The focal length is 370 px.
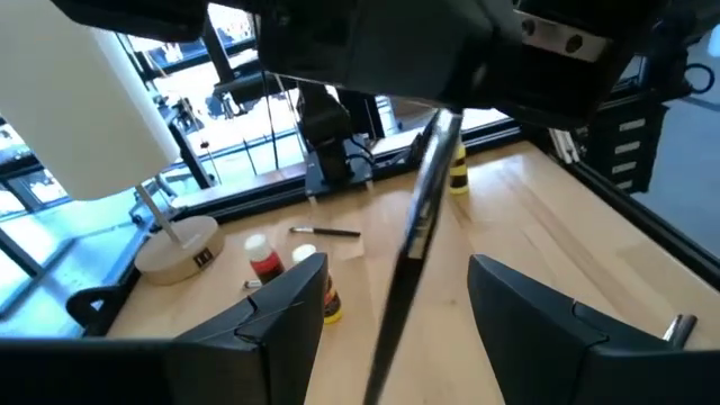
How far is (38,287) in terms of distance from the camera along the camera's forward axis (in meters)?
2.310

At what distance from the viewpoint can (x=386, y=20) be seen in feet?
0.222

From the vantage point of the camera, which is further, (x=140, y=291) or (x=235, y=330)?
(x=140, y=291)

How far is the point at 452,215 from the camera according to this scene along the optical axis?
537 millimetres

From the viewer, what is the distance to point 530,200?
1.710 ft

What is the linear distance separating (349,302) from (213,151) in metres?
2.477

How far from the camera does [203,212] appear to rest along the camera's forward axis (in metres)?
0.719

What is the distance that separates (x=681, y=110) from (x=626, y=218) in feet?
7.656

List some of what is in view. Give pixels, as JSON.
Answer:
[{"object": "paintbrush", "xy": [414, 231]}]

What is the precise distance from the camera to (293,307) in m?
0.072

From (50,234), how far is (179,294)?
10.710ft

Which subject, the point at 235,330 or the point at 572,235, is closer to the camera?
the point at 235,330

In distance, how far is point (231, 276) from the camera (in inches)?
21.68

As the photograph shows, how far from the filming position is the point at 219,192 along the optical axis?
0.761 meters

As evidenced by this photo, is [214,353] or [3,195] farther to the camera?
[3,195]

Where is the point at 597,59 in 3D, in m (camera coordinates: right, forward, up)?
(0.088, 0.135, 0.055)

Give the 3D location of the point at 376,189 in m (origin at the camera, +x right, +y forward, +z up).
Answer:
(0.023, 0.651, 0.029)

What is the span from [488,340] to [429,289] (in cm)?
35.0
